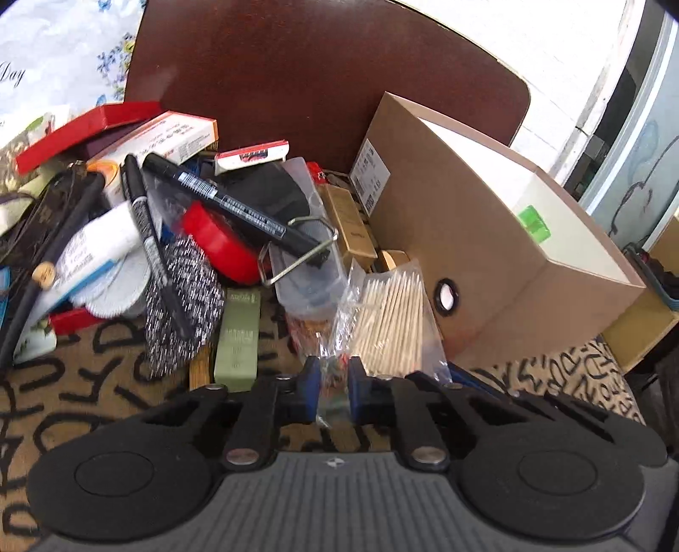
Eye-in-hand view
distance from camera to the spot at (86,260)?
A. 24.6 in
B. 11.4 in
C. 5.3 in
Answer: C
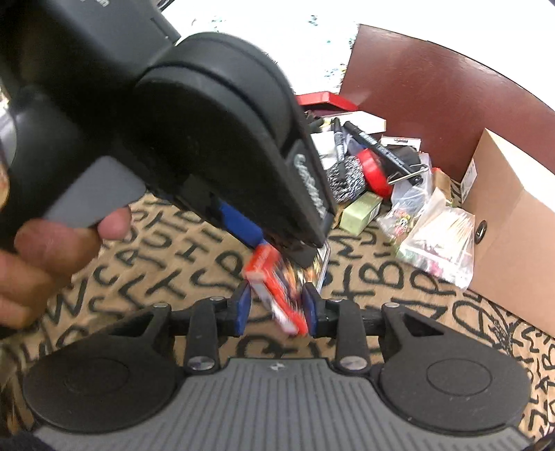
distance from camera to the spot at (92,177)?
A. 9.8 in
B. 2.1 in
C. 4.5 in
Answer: B
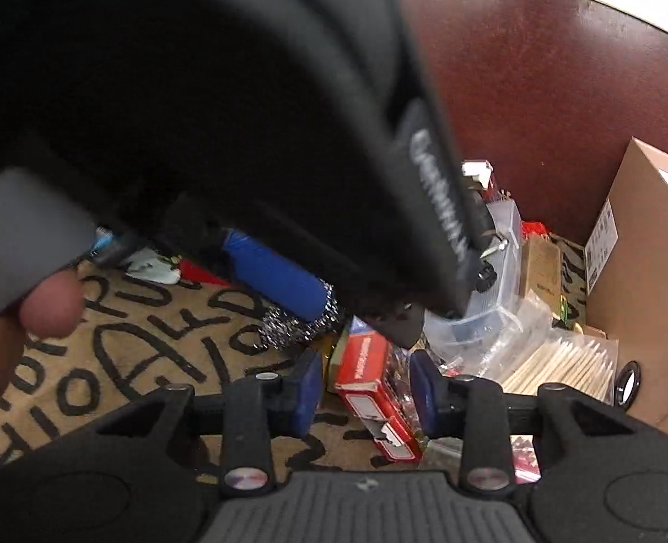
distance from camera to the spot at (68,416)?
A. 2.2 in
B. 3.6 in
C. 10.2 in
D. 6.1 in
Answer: D
